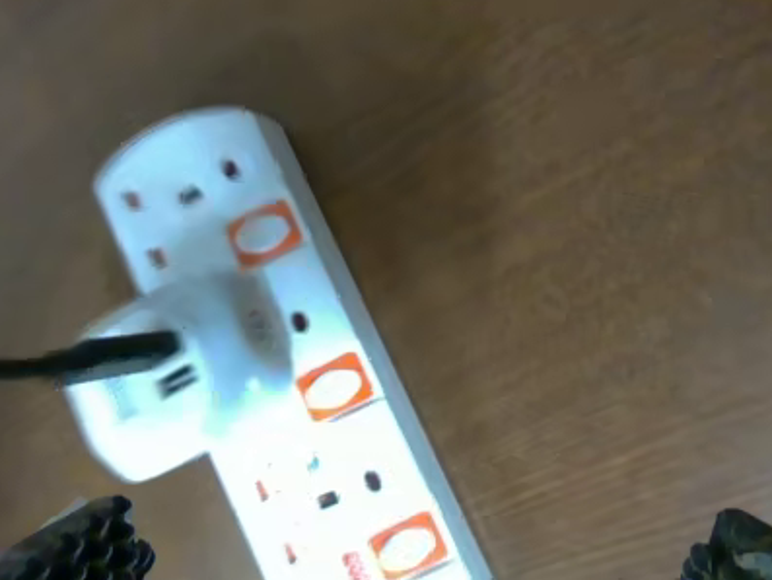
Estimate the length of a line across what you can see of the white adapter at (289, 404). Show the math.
Actual size ≈ 8.6 cm
Edges: (129, 480), (387, 358)
Size in pixels = √((387 - 129)² + (480 - 358)²) = 285 px
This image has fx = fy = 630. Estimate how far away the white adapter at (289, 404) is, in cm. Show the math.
Distance = focal length × actual size / size in pixels = 630 × 8.6 / 285 = 19.0 cm
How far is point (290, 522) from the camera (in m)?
0.208
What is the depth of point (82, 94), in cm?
25.9
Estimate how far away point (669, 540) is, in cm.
19.2
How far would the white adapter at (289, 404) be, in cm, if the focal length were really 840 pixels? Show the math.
Distance = focal length × actual size / size in pixels = 840 × 8.6 / 285 = 25.3 cm
